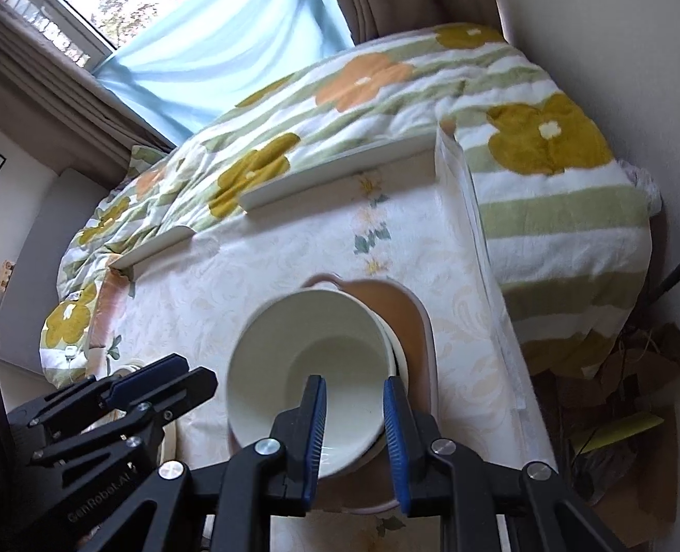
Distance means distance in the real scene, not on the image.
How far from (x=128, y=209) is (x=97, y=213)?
35.0cm

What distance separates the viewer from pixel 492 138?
20.66 inches

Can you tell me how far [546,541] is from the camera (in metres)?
0.035

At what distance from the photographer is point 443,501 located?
0.058m

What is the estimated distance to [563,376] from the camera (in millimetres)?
536

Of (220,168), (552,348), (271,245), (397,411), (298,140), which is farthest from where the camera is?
(220,168)

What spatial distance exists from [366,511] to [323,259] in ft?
0.768

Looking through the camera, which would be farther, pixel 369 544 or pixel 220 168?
pixel 220 168

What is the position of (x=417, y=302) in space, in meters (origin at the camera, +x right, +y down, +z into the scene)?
(0.047, 0.016, 0.187)

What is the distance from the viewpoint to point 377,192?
12.99 inches

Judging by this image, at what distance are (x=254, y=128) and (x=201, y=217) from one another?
0.362m

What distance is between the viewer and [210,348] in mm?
335

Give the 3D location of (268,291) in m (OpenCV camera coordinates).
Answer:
(-0.077, 0.016, 0.335)

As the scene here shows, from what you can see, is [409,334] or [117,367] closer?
[409,334]

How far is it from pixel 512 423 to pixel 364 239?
0.211 metres

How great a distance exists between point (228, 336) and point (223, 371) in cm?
4.0

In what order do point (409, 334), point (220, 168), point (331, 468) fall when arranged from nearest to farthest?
point (331, 468)
point (409, 334)
point (220, 168)

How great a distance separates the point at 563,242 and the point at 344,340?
0.394 metres

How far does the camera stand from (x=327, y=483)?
0.161 m

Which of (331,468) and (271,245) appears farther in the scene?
(271,245)

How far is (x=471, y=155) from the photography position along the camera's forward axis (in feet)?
1.734

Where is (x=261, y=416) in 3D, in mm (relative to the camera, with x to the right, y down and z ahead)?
(-53, 93, 193)

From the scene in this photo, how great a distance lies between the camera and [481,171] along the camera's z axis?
1.655 feet
